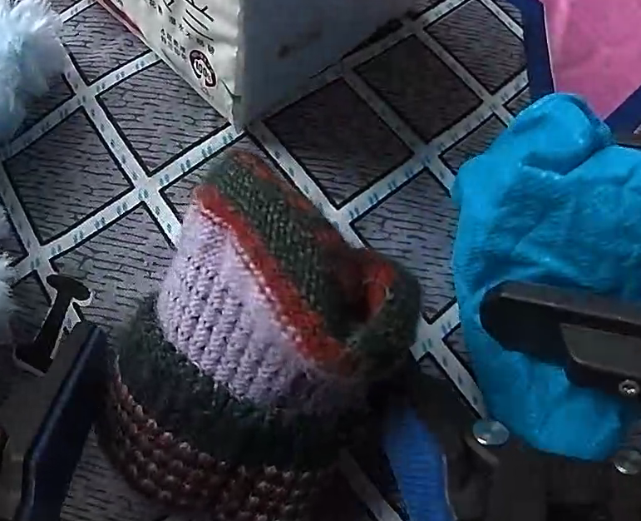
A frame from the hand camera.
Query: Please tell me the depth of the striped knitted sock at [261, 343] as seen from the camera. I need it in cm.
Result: ~9.1 centimeters.
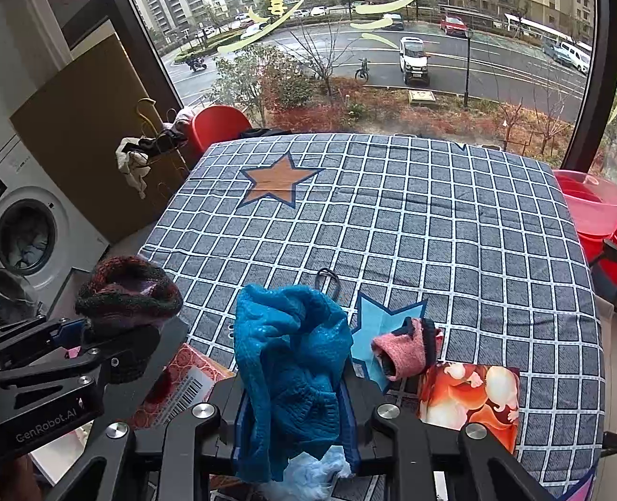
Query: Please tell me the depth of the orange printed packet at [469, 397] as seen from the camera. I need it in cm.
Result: ~19.4 centimeters.
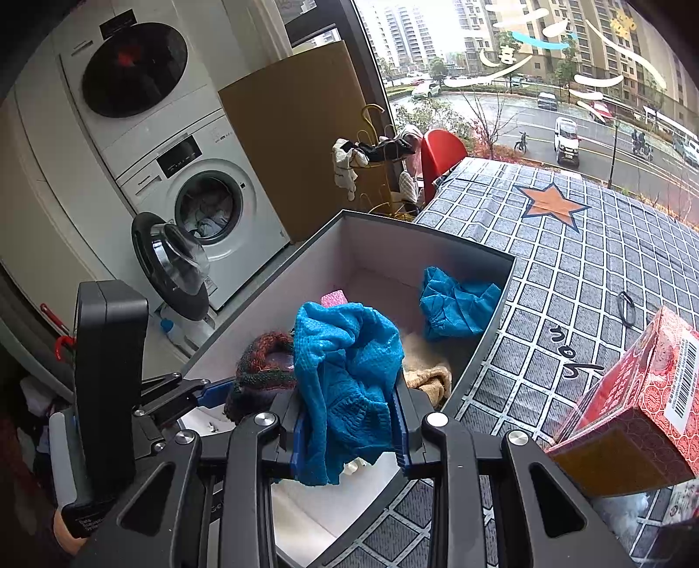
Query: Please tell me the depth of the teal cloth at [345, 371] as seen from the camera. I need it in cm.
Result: ~9.8 centimeters.
